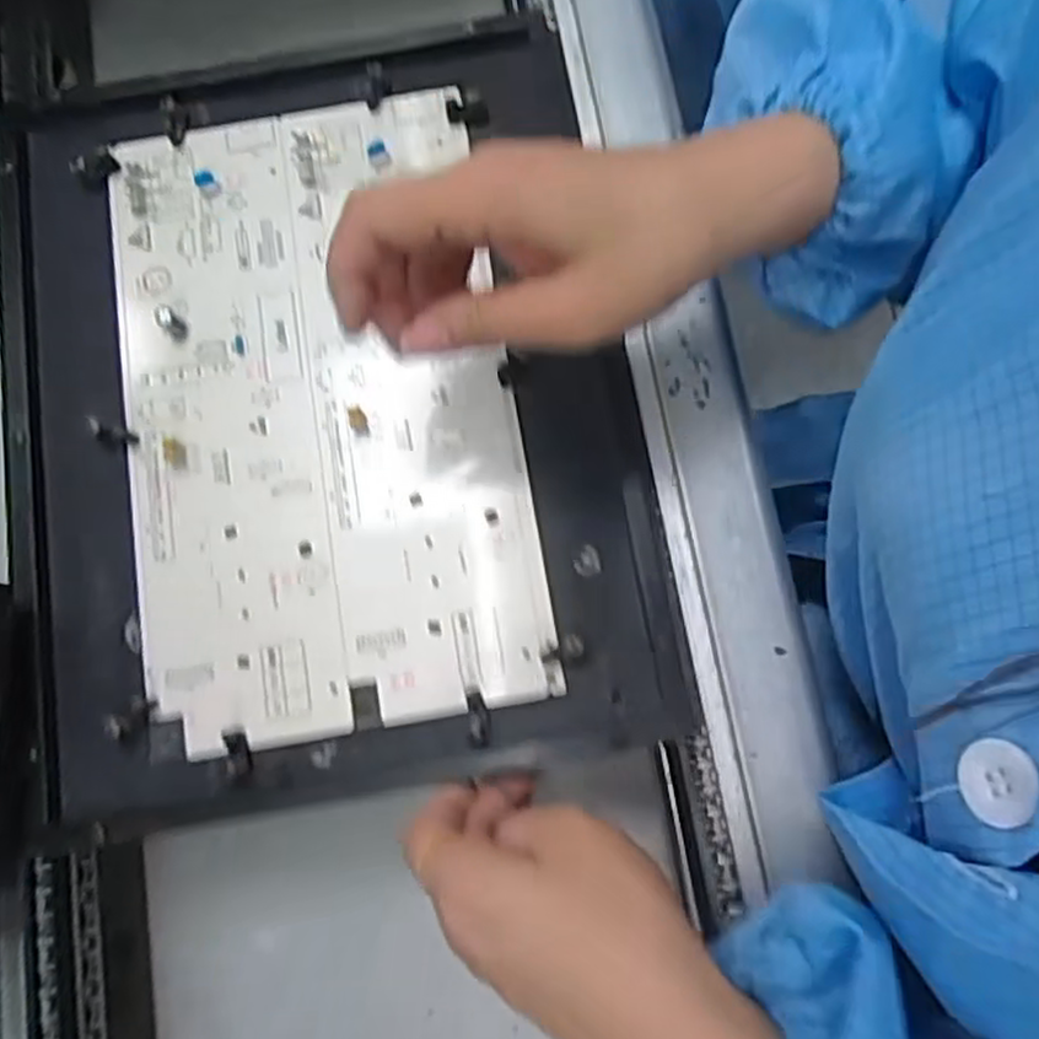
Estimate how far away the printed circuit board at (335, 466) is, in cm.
39.3
